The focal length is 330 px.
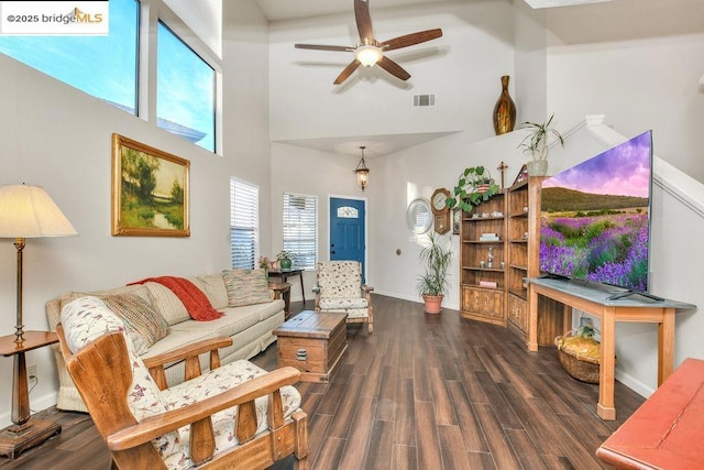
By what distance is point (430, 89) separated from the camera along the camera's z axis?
18.3ft

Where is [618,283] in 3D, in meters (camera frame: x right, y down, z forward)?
(1.86, 0.34, 2.29)

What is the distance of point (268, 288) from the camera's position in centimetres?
423

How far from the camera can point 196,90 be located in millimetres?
4211

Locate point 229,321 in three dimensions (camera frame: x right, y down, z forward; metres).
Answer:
(-1.15, 0.81, 3.07)

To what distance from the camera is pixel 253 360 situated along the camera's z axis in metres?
3.31

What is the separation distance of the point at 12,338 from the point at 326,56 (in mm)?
5582

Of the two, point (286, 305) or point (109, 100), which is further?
point (286, 305)

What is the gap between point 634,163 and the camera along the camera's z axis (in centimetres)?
217

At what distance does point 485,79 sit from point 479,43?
1.97 feet

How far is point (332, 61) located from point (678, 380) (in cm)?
602

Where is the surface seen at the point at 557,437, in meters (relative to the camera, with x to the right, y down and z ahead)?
(1.23, 1.21, 1.97)

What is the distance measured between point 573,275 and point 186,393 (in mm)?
3046

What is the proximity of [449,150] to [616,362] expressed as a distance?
3.98 metres

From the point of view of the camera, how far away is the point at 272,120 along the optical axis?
5.99 meters

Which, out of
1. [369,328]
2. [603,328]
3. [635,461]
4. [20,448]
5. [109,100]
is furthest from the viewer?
[369,328]

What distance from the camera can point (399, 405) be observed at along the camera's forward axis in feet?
7.72

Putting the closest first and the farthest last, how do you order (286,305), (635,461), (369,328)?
(635,461) → (369,328) → (286,305)

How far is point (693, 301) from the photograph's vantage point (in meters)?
2.08

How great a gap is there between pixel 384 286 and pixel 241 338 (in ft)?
13.9

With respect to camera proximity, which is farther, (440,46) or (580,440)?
(440,46)

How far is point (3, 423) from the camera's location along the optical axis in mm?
2025

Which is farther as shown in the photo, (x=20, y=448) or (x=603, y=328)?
(x=603, y=328)
